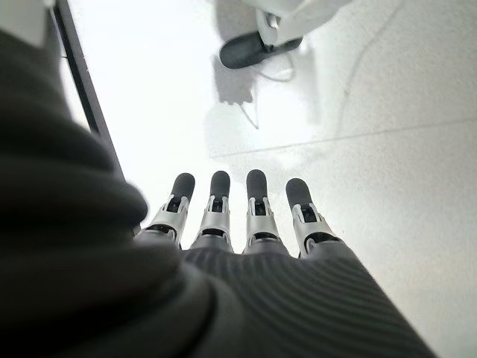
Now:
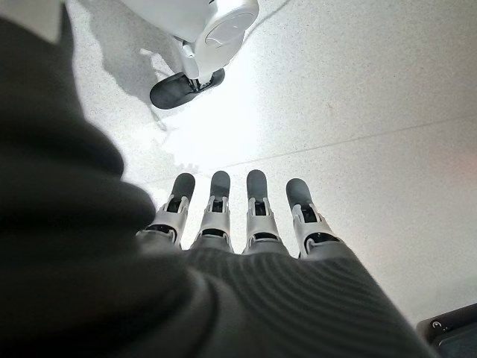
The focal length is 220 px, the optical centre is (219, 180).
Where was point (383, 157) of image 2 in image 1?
[422, 156]
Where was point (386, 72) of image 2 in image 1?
[425, 48]
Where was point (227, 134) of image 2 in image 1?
[227, 125]
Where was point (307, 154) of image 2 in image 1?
[317, 148]
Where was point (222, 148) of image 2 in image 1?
[222, 139]
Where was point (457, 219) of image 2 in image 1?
out of view
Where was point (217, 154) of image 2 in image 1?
[217, 145]
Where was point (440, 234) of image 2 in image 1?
out of view
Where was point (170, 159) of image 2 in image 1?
[173, 148]
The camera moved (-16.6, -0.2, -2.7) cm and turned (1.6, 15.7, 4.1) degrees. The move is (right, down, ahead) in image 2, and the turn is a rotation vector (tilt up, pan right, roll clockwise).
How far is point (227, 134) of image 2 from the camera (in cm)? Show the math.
Match in image 1: (227, 125)
Lens distortion: small
Without the rotation = (227, 125) rotated by (-1.6, -15.7, -4.1) degrees = (162, 132)
Disparity in x = 162 - 227 = -65 px
Pixels from centre = 162 - 219 = -57 px
Depth = (focal length * move right - pixels from centre * move ahead) / disparity = (220 * (-16.6) - (-57) * (-2.7)) / (-65) = (-3652 - 153.9) / (-65) = -3805.9 / (-65) = 58.6 cm
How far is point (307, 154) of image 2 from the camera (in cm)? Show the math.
Match in image 1: (317, 148)
Lens distortion: small
Without the rotation = (317, 148) rotated by (-1.6, -15.7, -4.1) degrees = (249, 152)
Disparity in x = 249 - 307 = -58 px
Pixels from centre = 249 - 219 = 30 px
Depth = (focal length * move right - pixels from centre * move ahead) / disparity = (220 * (-16.6) - 30 * (-2.7)) / (-58) = (-3652 - (-81)) / (-58) = -3571 / (-58) = 61.6 cm
